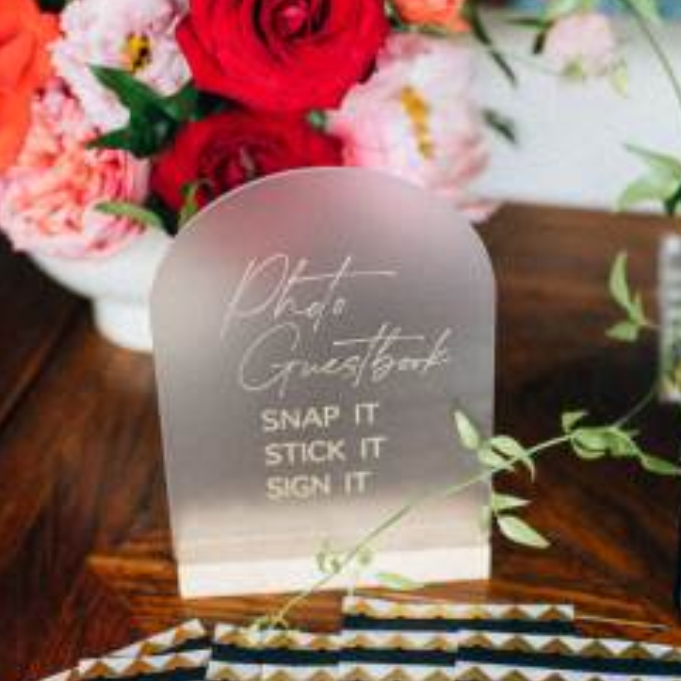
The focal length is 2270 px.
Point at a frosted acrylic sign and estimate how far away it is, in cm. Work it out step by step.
Pixel: (323, 380)
Edge pixels: (300, 583), (340, 170)
Size in the image = √((340 − 300)² + (583 − 170)²) = 415 px
True size ≈ 16.3 cm
Depth = focal length × true size / size in the image = 2270 × 16.3 / 415 = 89.2 cm
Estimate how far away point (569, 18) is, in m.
0.950
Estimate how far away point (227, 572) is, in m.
0.930
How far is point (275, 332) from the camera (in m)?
0.879
